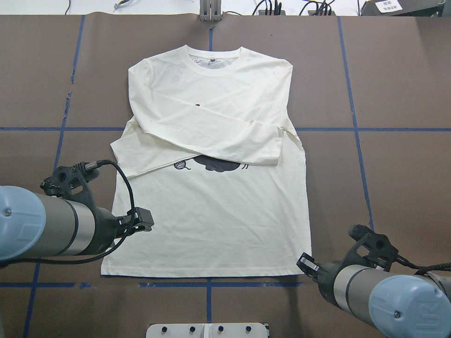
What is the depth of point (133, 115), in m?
0.90
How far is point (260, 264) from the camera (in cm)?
77.2
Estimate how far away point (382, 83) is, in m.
0.95
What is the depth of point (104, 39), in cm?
99.8
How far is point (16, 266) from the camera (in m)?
0.76
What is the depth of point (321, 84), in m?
0.96
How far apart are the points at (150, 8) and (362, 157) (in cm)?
89.7
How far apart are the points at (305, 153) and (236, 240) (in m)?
0.29
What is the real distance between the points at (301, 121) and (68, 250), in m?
0.69
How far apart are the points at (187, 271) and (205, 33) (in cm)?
70.7
